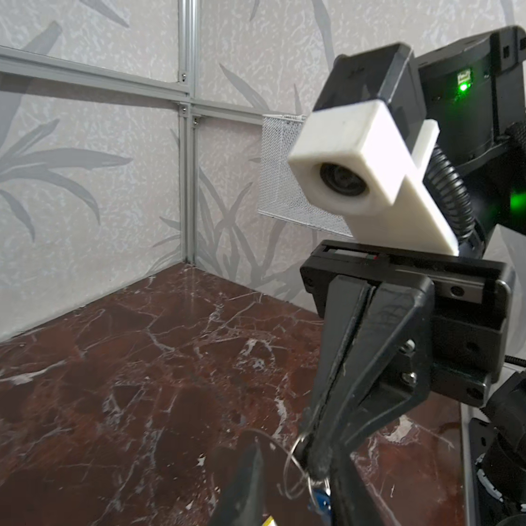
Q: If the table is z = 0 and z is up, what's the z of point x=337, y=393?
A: 0.277 m
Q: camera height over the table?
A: 0.369 m
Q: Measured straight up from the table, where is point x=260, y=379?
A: 0.000 m
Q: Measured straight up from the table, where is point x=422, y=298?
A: 0.312 m
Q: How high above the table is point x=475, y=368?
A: 0.280 m
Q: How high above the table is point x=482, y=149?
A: 0.368 m
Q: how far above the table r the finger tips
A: 0.283 m
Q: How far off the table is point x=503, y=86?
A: 0.399 m
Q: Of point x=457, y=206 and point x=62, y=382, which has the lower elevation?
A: point x=62, y=382
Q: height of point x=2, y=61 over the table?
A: 0.376 m
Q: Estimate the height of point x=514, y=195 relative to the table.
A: 0.346 m
